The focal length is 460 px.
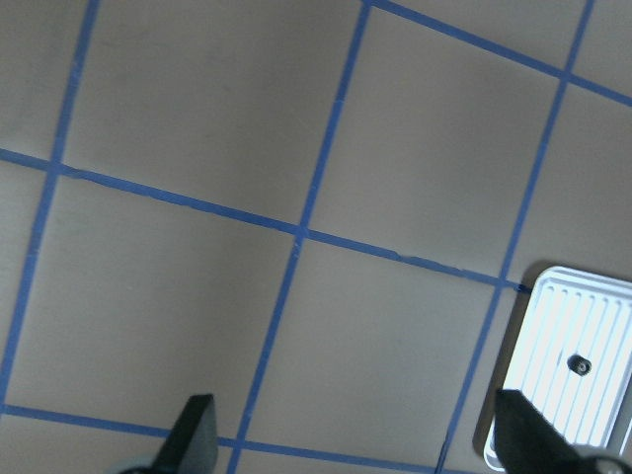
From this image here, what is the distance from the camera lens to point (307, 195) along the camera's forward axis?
1.538ft

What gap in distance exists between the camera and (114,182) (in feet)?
1.419

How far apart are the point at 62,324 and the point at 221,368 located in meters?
0.160

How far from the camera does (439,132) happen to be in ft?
1.593

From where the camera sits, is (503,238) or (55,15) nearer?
(55,15)

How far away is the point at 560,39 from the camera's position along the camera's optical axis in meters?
0.495

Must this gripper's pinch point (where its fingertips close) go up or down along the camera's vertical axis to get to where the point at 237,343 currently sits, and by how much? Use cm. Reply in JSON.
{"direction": "down", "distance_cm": 5.3}

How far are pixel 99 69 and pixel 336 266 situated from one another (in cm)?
29.3

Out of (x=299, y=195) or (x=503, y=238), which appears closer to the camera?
(x=299, y=195)

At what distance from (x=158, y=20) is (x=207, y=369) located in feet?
1.123

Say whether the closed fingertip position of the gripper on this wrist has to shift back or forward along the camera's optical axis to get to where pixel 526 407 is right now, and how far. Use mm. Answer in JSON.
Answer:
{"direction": "back", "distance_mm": 30}

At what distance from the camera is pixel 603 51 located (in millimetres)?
507

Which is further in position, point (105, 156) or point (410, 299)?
point (410, 299)

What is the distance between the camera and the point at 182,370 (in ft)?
1.546

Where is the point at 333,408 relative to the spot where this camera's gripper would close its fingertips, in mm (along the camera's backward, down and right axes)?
(-350, 132, 5)

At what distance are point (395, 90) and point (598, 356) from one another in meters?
0.413

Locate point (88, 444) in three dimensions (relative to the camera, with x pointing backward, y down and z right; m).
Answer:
(-0.464, 0.211, -0.233)

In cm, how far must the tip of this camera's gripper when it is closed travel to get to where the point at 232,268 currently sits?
32.2

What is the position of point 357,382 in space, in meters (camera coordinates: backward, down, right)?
(-0.510, 0.162, 0.044)

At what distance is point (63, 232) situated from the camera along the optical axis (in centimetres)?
43.1

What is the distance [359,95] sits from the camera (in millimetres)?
464

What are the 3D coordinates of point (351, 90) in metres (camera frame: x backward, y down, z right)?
(-0.461, -0.147, 0.033)

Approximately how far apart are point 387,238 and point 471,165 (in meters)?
0.121

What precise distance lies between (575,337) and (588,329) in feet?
0.063

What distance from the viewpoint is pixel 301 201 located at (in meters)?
0.469
